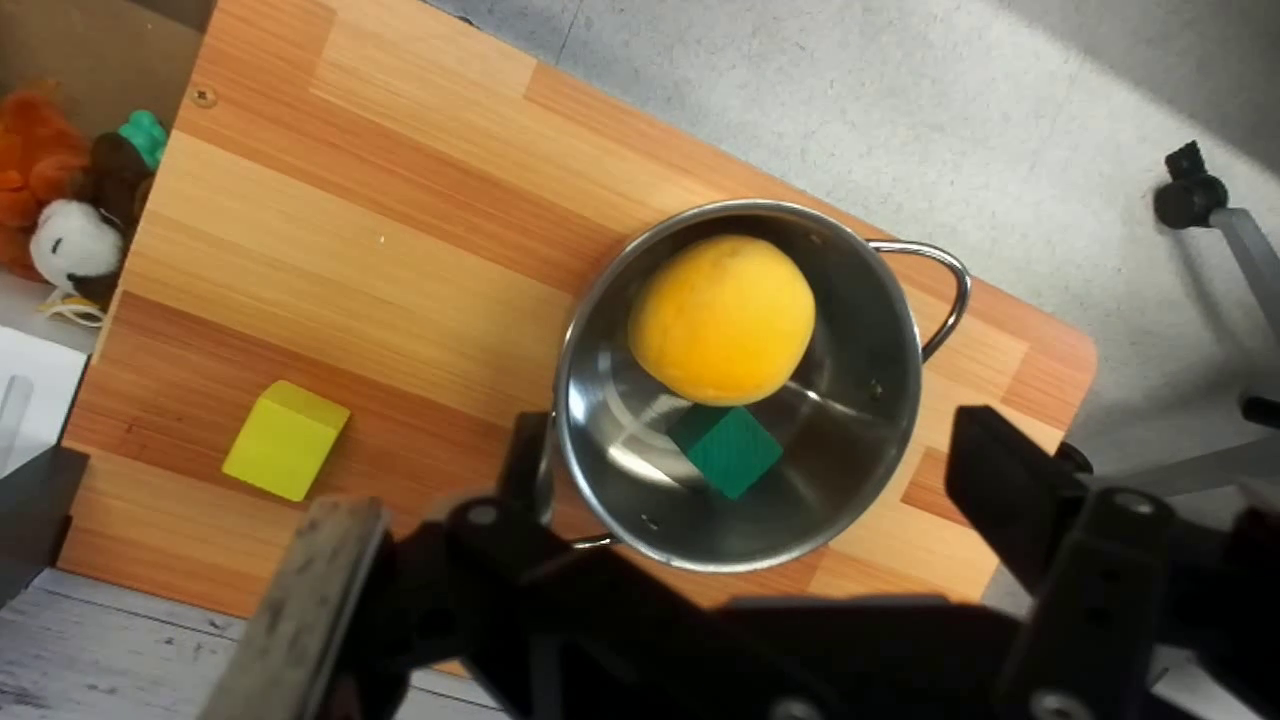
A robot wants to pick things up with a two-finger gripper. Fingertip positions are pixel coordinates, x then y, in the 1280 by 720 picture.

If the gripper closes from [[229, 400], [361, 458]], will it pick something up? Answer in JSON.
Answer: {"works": true}

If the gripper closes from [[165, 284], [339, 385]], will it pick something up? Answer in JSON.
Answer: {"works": false, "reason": "finger_hits_object"}

